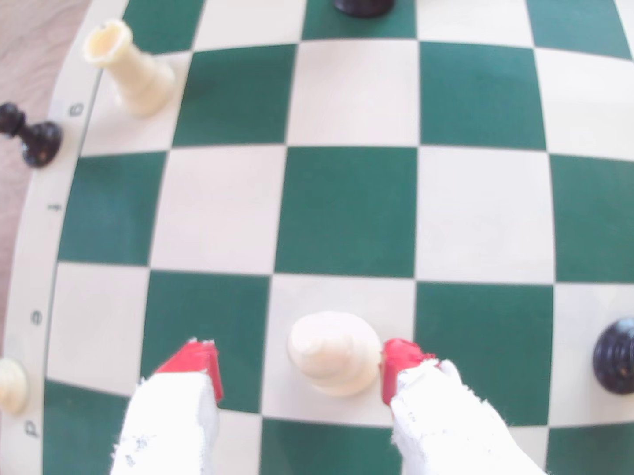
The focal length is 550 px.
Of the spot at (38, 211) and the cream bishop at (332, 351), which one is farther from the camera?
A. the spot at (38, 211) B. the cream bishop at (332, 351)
A

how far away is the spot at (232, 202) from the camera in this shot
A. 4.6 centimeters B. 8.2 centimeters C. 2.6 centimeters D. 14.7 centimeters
D

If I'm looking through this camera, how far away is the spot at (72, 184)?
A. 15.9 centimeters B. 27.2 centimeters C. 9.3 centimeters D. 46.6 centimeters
A

